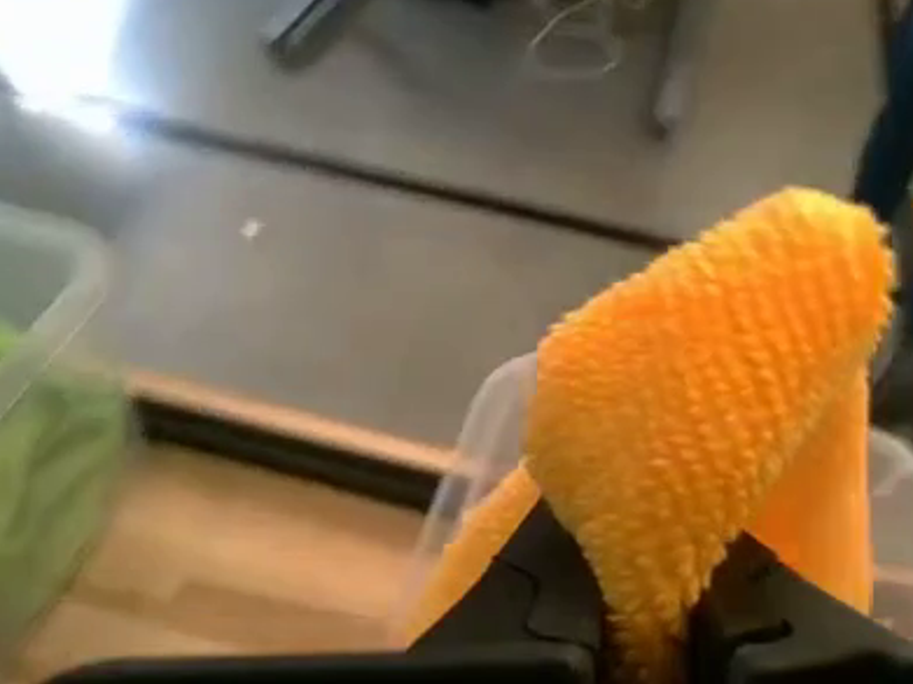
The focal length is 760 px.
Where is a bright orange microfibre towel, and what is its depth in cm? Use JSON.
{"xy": [701, 416], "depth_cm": 7.7}
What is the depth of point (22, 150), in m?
2.009
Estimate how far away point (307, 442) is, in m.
0.438
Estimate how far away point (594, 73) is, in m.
2.517
